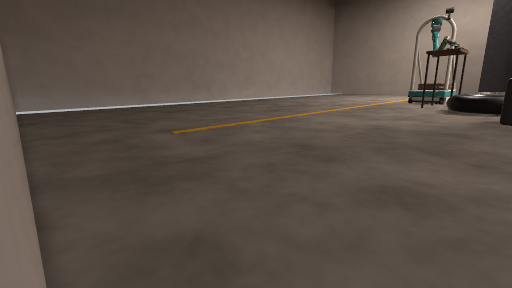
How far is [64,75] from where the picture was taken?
4578 mm

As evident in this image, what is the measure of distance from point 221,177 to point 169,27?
18.608ft

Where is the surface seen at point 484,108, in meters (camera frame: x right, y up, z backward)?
(2.567, 0.399, -2.885)

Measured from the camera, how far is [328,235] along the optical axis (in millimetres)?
642

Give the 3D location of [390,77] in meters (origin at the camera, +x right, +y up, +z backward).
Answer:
(4.619, 2.284, -8.821)

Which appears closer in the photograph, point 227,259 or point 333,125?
point 227,259

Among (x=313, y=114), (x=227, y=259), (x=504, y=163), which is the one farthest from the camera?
(x=313, y=114)

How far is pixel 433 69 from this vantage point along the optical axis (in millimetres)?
7894

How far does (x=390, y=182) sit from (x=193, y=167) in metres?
0.835

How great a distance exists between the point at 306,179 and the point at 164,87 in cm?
551.0

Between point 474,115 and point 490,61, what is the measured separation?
14.871ft

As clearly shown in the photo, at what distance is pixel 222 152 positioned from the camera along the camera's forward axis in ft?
4.793

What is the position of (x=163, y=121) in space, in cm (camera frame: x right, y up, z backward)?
(-101.3, 24.6, -281.2)

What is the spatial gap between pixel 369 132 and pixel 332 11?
9.446 m

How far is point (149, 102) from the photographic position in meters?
5.658

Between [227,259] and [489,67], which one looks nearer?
[227,259]

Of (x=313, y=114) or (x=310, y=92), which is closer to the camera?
(x=313, y=114)

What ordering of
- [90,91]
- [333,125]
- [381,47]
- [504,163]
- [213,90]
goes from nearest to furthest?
[504,163] → [333,125] → [90,91] → [213,90] → [381,47]

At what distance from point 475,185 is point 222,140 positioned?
4.421ft

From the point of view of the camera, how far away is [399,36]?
27.632 ft

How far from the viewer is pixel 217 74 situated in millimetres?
6735

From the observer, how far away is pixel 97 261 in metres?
0.559

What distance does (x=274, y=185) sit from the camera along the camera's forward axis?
3.176 ft
